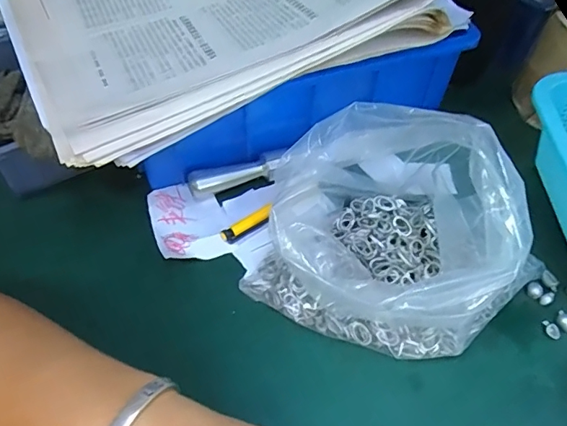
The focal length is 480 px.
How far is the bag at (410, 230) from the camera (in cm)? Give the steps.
Opposite edges: (246, 274), (542, 274)
True size ≈ 18.7 cm
Size in pixels = 542 - 246 = 296 px
Depth = focal length * true size / size in pixels = 480 * 18.7 / 296 = 30.3 cm
